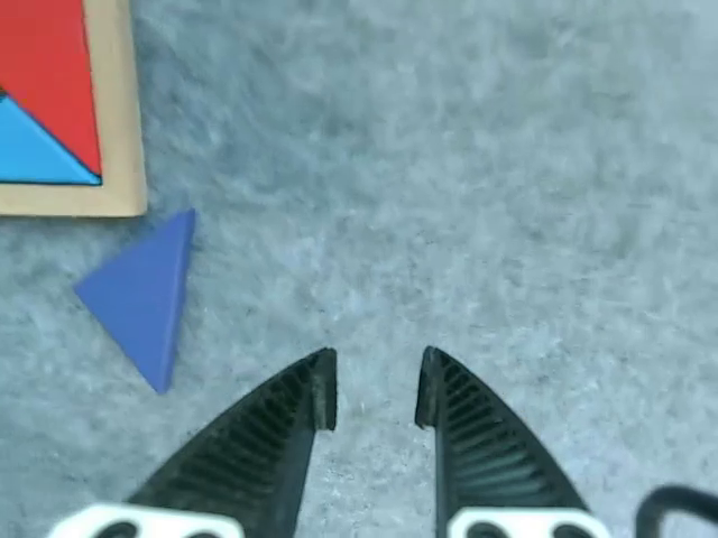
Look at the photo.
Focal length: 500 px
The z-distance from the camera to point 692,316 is 0.17 meters.
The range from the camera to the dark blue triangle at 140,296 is 0.16 meters.
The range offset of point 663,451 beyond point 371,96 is 0.03 meters.
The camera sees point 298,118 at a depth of 0.16 meters.
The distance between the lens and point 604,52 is 0.15 meters.
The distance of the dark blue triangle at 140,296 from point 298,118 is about 0.08 meters.
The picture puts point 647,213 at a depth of 0.16 meters.
